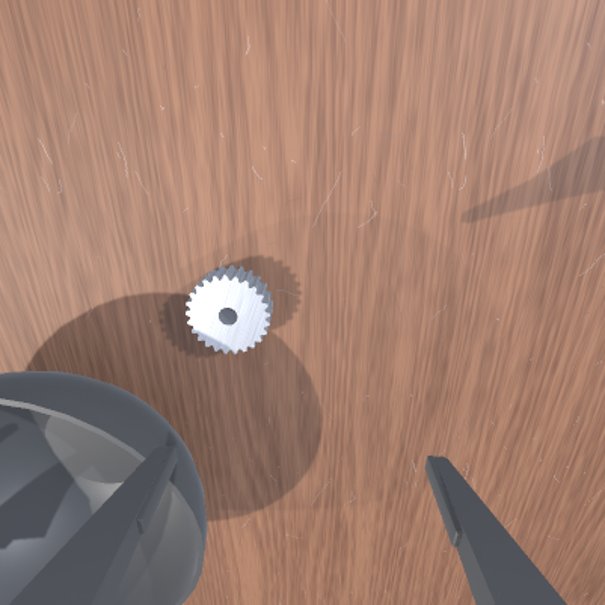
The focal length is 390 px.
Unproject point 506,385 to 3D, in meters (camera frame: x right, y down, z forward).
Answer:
(0.127, 0.052, 0.238)

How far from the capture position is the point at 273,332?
8.94 inches

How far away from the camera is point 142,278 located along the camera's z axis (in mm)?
216

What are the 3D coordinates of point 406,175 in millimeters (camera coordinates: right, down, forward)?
(51, -61, 198)

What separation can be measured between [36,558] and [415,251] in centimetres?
30.8

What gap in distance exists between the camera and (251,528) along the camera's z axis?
284mm

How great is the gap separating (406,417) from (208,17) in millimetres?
233

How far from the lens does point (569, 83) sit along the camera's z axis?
7.26 inches

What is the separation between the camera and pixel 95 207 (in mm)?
204

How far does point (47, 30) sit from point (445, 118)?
7.03 inches

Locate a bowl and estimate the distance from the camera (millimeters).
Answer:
[29, 491], 251 millimeters

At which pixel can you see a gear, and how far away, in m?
(225, 320), 0.208 m

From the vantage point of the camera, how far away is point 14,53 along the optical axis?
7.16 inches

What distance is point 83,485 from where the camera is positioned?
0.263 meters

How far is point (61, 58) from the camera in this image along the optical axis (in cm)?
18.2

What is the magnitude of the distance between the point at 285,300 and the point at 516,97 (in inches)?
5.67
